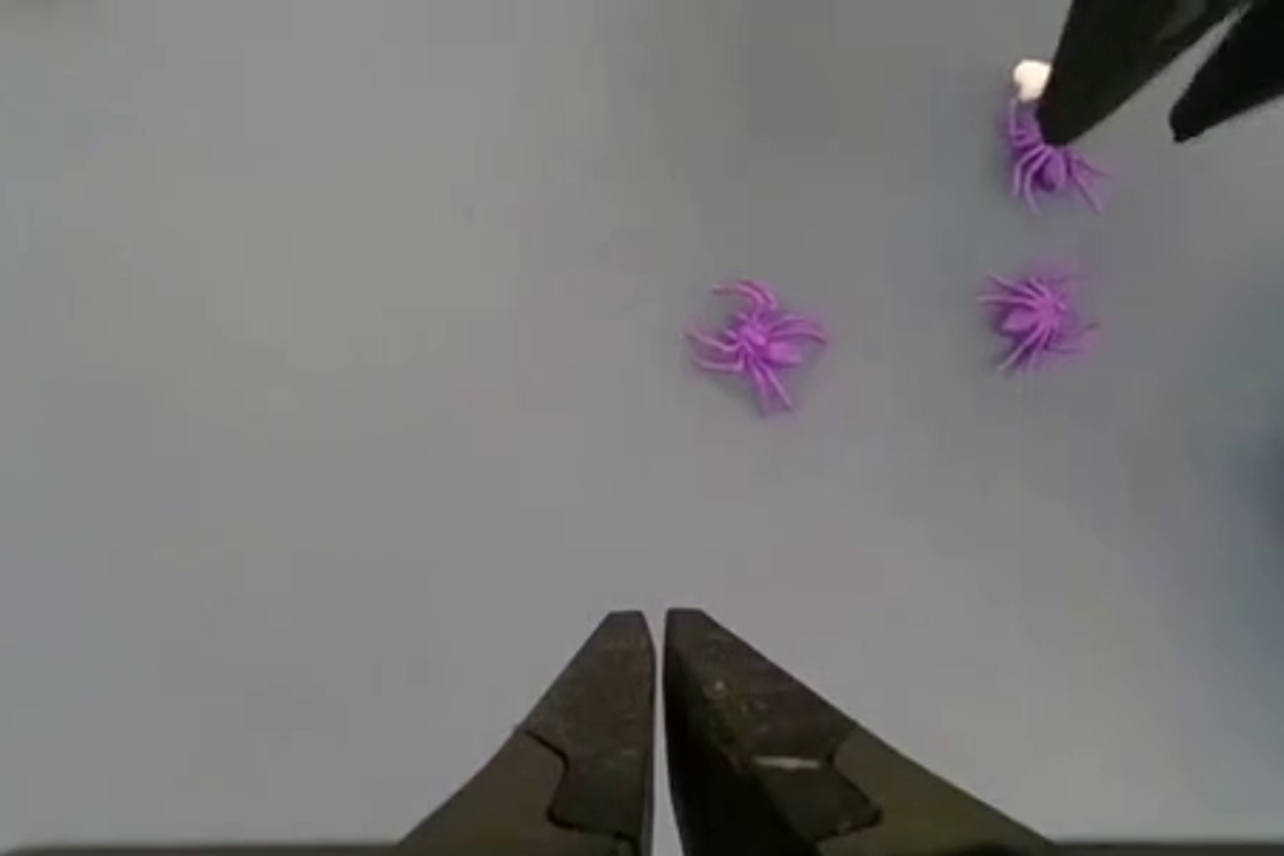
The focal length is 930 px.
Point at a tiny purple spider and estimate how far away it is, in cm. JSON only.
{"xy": [1042, 329], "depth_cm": 22.7}
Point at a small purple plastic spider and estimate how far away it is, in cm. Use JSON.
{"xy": [766, 338], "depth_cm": 21.5}
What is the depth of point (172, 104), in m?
0.195
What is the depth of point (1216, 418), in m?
0.237
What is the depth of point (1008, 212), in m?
0.228
